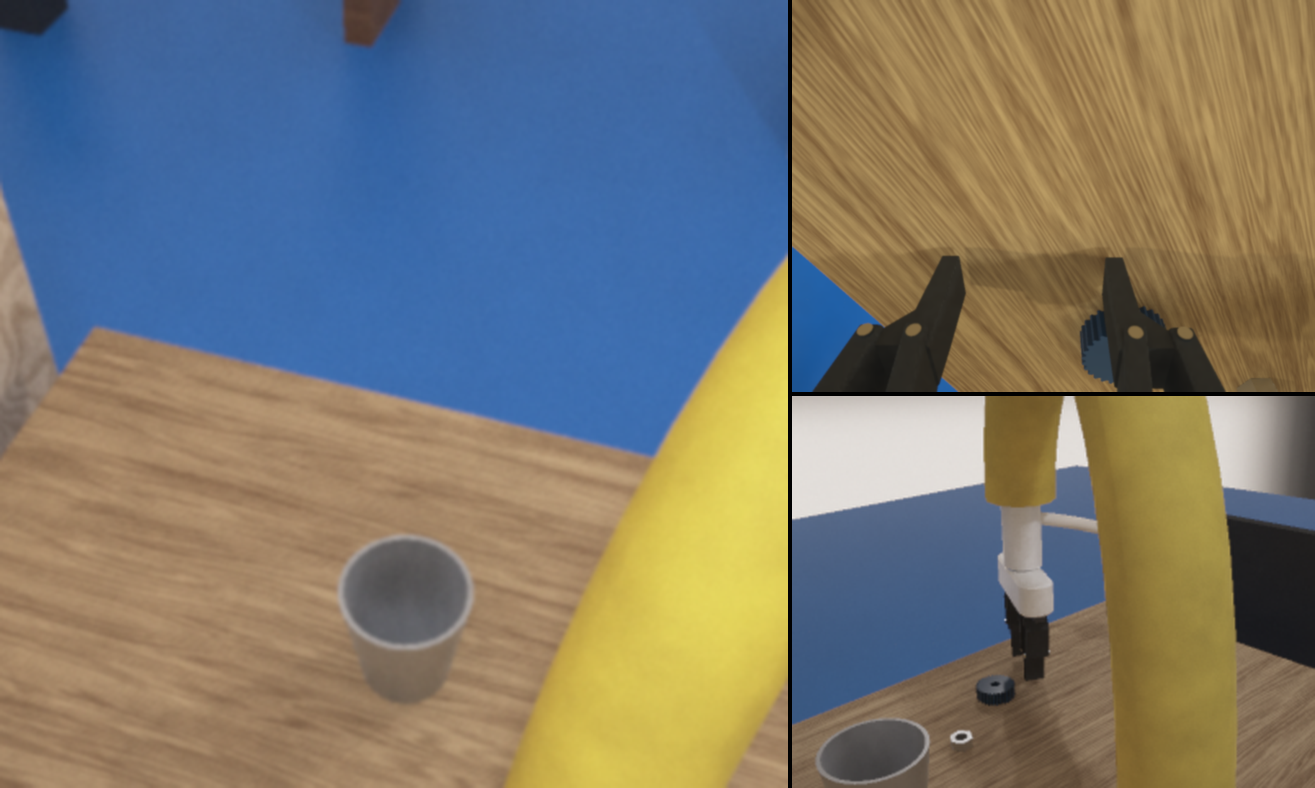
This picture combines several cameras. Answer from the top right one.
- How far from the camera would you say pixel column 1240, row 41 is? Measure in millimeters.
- 111 millimeters
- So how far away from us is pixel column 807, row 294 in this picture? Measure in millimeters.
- 1319 millimeters
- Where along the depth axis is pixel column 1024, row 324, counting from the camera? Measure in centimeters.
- 18.1 centimeters
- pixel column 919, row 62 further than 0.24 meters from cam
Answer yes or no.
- no
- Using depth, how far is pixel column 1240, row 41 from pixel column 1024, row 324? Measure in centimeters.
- 14.7 centimeters
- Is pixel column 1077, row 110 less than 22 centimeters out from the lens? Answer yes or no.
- yes
